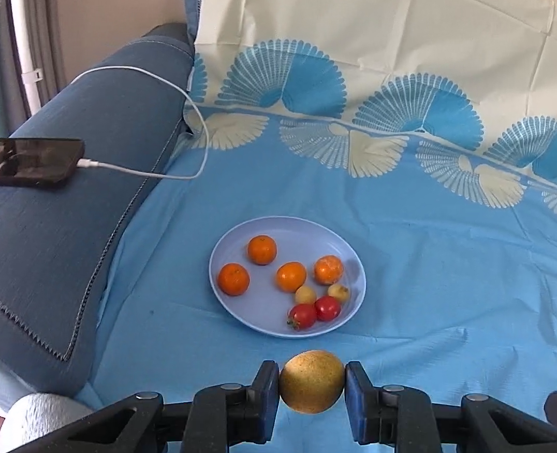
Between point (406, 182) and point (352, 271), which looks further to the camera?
point (406, 182)

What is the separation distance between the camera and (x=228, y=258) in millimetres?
486

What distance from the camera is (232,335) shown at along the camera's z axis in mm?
414

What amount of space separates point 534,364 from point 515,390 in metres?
0.061

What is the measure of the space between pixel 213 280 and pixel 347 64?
50.6cm

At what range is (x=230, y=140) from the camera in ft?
2.357

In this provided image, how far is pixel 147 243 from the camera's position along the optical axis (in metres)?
0.506

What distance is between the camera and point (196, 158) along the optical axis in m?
0.665

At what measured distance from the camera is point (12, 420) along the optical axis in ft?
0.838

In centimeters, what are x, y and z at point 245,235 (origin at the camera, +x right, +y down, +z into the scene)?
(-4.4, 1.1, 51.4)

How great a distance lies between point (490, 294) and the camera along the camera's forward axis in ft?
1.635

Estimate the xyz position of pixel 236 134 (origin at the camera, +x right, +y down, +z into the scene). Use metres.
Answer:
(-0.082, -0.179, 0.733)

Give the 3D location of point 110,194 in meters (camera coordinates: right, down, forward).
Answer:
(-0.208, -0.045, 0.446)

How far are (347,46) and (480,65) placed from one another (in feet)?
0.911

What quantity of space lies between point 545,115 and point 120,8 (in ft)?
3.419

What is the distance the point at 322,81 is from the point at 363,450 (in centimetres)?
64.5

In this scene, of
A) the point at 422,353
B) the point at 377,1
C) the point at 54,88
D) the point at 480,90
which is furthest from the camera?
the point at 54,88

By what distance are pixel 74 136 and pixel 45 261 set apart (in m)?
0.175

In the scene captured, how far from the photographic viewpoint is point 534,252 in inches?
22.86

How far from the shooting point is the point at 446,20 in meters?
0.634

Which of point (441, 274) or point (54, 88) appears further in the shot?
point (54, 88)

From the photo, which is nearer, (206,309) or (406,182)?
(206,309)

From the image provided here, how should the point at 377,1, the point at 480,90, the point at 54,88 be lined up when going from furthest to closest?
the point at 54,88 > the point at 480,90 > the point at 377,1
